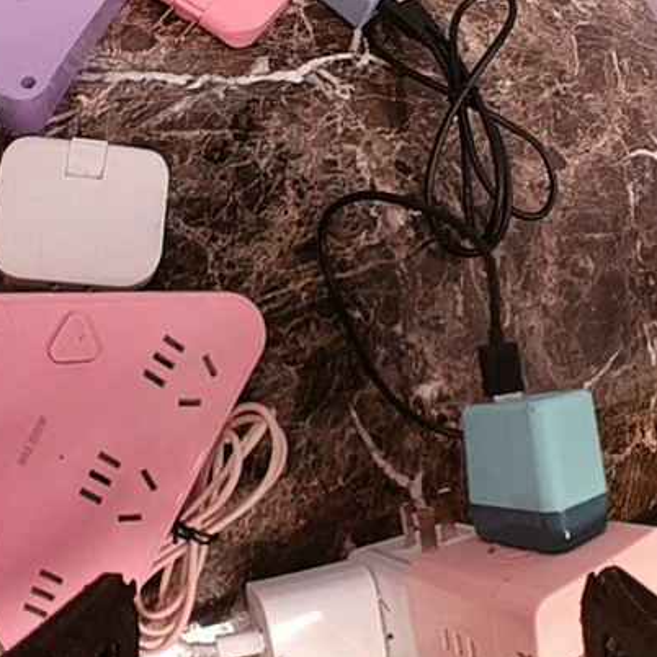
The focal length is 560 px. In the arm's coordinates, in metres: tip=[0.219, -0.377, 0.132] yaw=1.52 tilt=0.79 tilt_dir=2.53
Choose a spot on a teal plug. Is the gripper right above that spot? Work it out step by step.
Teal plug: at (533, 466)
Where the gripper would land: (226, 529)
Offset right in the picture ≈ 0.064 m
Offset up in the picture ≈ 0.022 m
Picture right, in the arm's axes = (cos(yaw), sin(yaw)) = (cos(1.52), sin(1.52)) = (0.051, 0.999)
Picture up, in the arm's axes = (-sin(yaw), cos(yaw)) = (-0.999, 0.051)
Move = offset right · picture right + offset up · picture up = 0.064 · (0.051, 0.999) + 0.022 · (-0.999, 0.051) = (-0.019, 0.065) m
New position = tip + move = (0.219, -0.377) + (-0.019, 0.065) = (0.200, -0.312) m
Length of the move = √((-0.019)² + 0.065²) = 0.068 m
Lined up (within 0.02 m)? 0.068 ≥ 0.02, so no
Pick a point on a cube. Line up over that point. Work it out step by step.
Cube: at (549, 605)
Where the gripper would land: (226, 529)
Offset right in the picture ≈ 0.052 m
Offset up in the picture ≈ -0.011 m
Picture right, in the arm's axes = (cos(yaw), sin(yaw)) = (cos(1.52), sin(1.52)) = (0.051, 0.999)
Picture up, in the arm's axes = (-sin(yaw), cos(yaw)) = (-0.999, 0.051)
Move = offset right · picture right + offset up · picture up = 0.052 · (0.051, 0.999) + (-0.011) · (-0.999, 0.051) = (0.014, 0.051) m
New position = tip + move = (0.219, -0.377) + (0.014, 0.051) = (0.233, -0.326) m
Length of the move = √(0.014² + 0.051²) = 0.053 m
Already lined up (within 0.02 m)? 0.053 ≥ 0.02, so no
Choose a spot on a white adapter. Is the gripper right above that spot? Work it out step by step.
White adapter: at (75, 213)
Where the gripper would land: (226, 529)
Offset right in the picture ≈ -0.059 m
Offset up in the picture ≈ 0.107 m
Picture right, in the arm's axes = (cos(yaw), sin(yaw)) = (cos(1.52), sin(1.52)) = (0.051, 0.999)
Picture up, in the arm's axes = (-sin(yaw), cos(yaw)) = (-0.999, 0.051)
Move = offset right · picture right + offset up · picture up = -0.059 · (0.051, 0.999) + 0.107 · (-0.999, 0.051) = (-0.110, -0.053) m
New position = tip + move = (0.219, -0.377) + (-0.110, -0.053) = (0.109, -0.430) m
Length of the move = √((-0.110)² + (-0.053)²) = 0.122 m
Lined up (within 0.02 m)? 0.122 ≥ 0.02, so no
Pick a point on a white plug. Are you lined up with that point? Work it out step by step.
White plug: at (312, 621)
Where the gripper would land: (226, 529)
Offset right in the picture ≈ 0.025 m
Offset up in the picture ≈ -0.032 m
Picture right, in the arm's axes = (cos(yaw), sin(yaw)) = (cos(1.52), sin(1.52)) = (0.051, 0.999)
Picture up, in the arm's axes = (-sin(yaw), cos(yaw)) = (-0.999, 0.051)
Move = offset right · picture right + offset up · picture up = 0.025 · (0.051, 0.999) + (-0.032) · (-0.999, 0.051) = (0.033, 0.023) m
New position = tip + move = (0.219, -0.377) + (0.033, 0.023) = (0.252, -0.354) m
Length of the move = √(0.033² + 0.023²) = 0.040 m
Lined up (within 0.02 m)? 0.040 ≥ 0.02, so no
